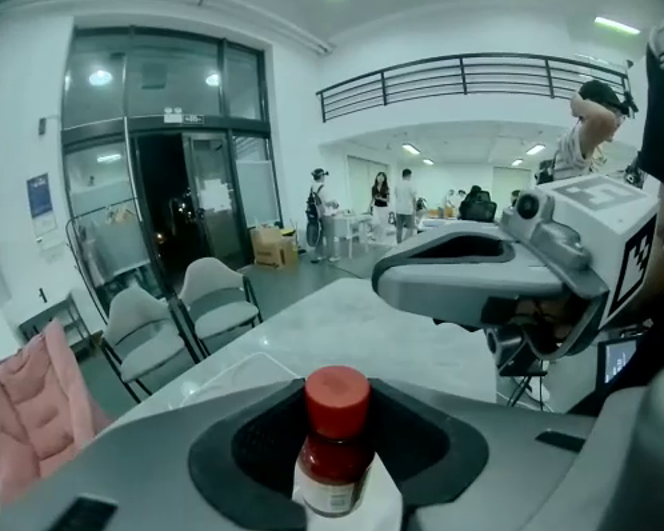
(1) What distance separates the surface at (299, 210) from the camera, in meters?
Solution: Looks like 4.471m.
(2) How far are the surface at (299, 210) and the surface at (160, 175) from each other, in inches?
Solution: Roughly 109.7in in a straight line.
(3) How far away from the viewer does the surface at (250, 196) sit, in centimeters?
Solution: I'd estimate 379.9cm.
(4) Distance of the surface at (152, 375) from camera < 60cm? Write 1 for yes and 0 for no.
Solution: 0
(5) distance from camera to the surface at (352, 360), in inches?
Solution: Somewhere near 18.8in.
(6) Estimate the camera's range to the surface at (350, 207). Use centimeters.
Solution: It's 599.3cm away.
